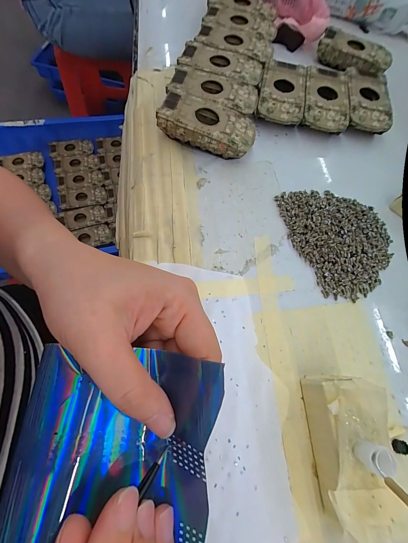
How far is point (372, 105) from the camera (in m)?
0.287
